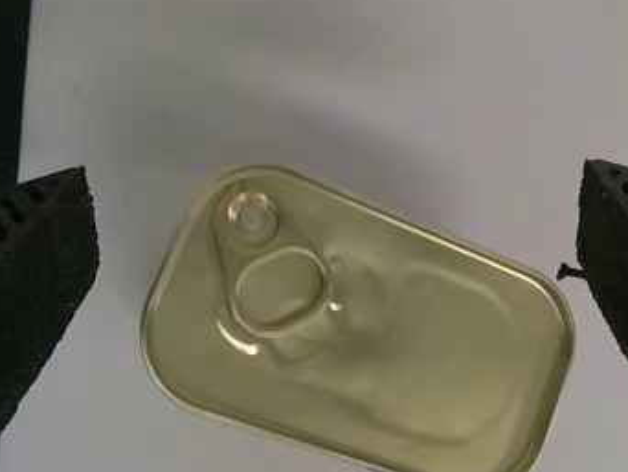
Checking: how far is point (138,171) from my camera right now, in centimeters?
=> 20 centimeters
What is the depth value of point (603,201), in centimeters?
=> 11 centimeters
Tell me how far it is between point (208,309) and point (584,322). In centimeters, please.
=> 12 centimeters
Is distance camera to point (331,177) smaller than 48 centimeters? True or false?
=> true
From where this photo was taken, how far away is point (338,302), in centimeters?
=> 21 centimeters
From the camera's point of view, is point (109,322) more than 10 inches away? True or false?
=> false
